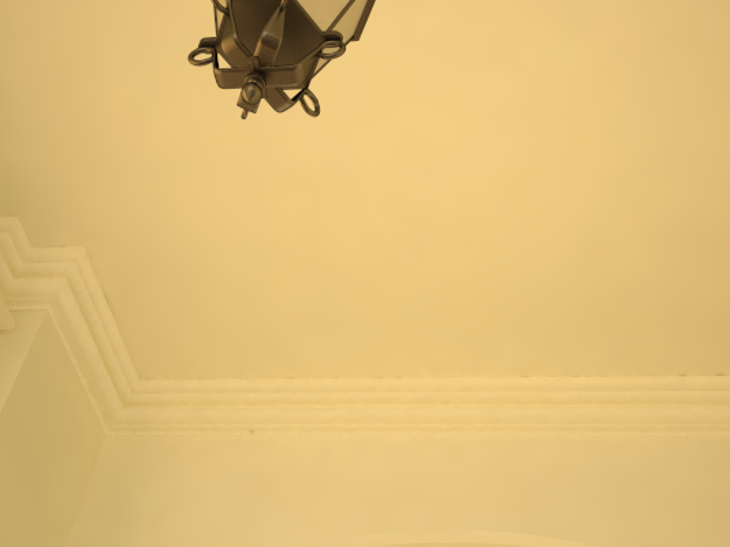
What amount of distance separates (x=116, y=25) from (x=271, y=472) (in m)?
2.50

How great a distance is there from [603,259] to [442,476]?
1.48 meters

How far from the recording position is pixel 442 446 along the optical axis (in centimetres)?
681

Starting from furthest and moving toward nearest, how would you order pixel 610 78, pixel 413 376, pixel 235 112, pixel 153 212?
pixel 413 376
pixel 153 212
pixel 235 112
pixel 610 78

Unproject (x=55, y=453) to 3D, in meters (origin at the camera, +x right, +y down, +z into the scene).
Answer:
(-1.71, 0.99, 6.64)

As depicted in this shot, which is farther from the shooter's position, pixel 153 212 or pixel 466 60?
pixel 153 212

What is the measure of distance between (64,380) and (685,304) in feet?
11.3

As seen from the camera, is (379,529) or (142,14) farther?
(379,529)

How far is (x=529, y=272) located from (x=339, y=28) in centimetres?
333

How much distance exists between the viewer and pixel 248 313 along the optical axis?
6.86 metres

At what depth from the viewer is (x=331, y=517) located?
21.4 feet

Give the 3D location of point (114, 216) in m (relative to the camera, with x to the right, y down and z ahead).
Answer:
(-1.31, -0.28, 6.56)

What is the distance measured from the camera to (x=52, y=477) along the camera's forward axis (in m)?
6.58

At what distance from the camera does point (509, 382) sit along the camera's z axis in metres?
6.85

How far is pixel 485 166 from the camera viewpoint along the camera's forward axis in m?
6.01

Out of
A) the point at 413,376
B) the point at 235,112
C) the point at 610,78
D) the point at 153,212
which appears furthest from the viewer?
the point at 413,376

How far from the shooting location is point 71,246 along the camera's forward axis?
22.1 feet

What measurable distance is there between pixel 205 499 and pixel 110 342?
42.3 inches

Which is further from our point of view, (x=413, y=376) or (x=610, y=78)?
(x=413, y=376)

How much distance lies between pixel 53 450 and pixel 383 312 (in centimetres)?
197

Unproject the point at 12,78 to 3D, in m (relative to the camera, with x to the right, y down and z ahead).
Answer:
(-1.67, -0.89, 6.12)

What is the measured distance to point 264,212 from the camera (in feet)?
21.0

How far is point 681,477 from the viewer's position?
250 inches
